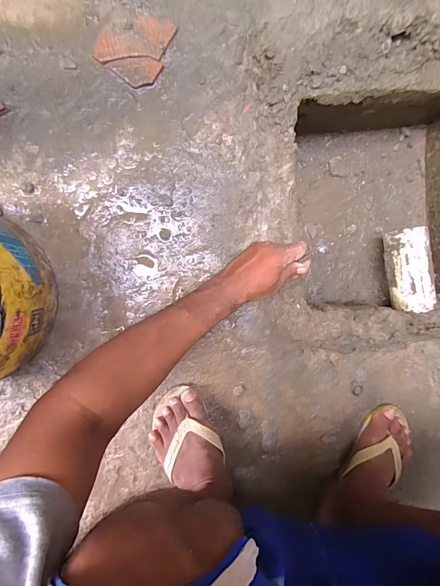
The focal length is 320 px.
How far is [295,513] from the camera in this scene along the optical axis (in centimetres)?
58.1

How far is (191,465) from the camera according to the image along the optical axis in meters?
0.503

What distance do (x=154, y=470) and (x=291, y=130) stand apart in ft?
2.084

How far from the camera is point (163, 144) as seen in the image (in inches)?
20.48

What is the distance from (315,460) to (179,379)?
28.9 cm

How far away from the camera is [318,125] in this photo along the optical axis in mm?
707

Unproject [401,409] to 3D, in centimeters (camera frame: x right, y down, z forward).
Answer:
(33.9, 21.8, 60.4)

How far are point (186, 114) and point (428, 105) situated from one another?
50.1 cm

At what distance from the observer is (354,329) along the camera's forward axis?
61.1 cm

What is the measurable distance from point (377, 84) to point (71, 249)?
1.974 feet

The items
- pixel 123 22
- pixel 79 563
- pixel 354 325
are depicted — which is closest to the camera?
pixel 79 563

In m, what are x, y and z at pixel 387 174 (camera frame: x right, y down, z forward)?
(0.413, -0.293, 0.797)

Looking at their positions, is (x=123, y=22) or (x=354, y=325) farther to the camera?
(x=354, y=325)

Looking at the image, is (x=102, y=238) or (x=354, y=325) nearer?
(x=102, y=238)

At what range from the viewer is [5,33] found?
48.3 centimetres

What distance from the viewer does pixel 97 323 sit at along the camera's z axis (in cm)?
53.0

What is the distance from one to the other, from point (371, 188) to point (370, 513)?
693mm

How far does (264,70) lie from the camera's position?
53.6 centimetres

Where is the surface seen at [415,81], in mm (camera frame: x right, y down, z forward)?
(351, -380, 579)

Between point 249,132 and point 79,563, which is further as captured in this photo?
point 249,132

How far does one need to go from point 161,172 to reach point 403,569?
61.3cm

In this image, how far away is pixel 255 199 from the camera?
54.0 centimetres

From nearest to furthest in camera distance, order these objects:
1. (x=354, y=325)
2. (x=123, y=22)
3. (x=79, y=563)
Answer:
(x=79, y=563) < (x=123, y=22) < (x=354, y=325)
